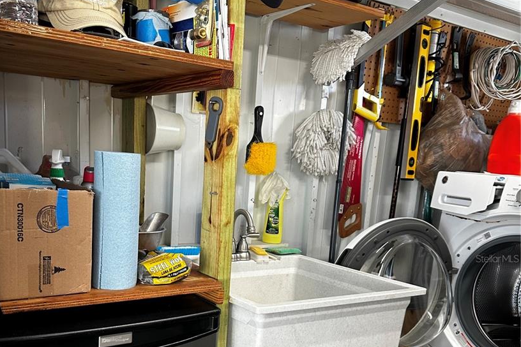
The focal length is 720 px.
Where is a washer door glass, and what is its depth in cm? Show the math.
Position in the image: (412, 267)
Edge pixels: (382, 223), (441, 330)
Apparent size = sqrt((441 - 382)^2 + (330 - 223)^2) = 122 px
Physical size ≈ 40.7 cm
Distance from the camera = focal length * physical size / apparent size = 720 * 40.7 / 122 = 240.2 cm
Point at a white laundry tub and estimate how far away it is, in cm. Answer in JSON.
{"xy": [308, 342], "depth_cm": 171.2}
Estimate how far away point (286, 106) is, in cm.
227.8
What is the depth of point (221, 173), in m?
1.617
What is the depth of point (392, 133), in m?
2.601
